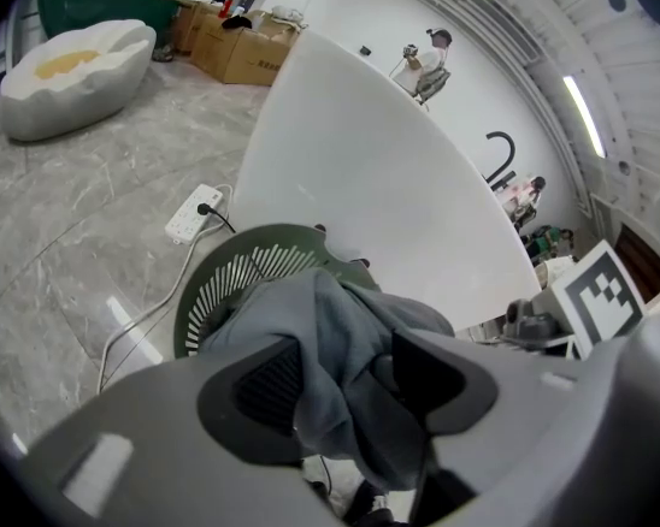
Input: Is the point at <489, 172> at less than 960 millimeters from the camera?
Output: No
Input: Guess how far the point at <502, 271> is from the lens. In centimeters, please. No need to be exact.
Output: That's 25 centimeters.
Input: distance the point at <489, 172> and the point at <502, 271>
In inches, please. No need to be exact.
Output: Best guess: 145 inches.
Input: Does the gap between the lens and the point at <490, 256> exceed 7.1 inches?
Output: Yes
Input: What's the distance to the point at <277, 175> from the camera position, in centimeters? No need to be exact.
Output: About 35 centimeters from the camera.
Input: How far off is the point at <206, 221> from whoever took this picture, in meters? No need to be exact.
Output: The depth is 0.50 meters.
